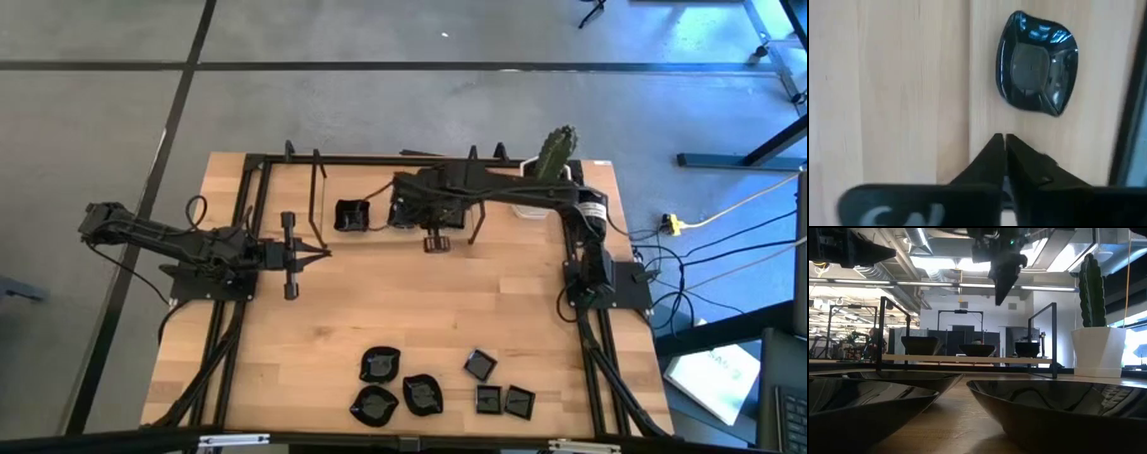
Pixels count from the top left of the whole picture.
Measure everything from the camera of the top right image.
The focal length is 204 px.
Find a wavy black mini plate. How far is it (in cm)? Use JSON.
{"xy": [1037, 64], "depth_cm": 22.5}
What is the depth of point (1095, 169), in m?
0.32
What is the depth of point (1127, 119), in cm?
30.7
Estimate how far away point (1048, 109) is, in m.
0.24
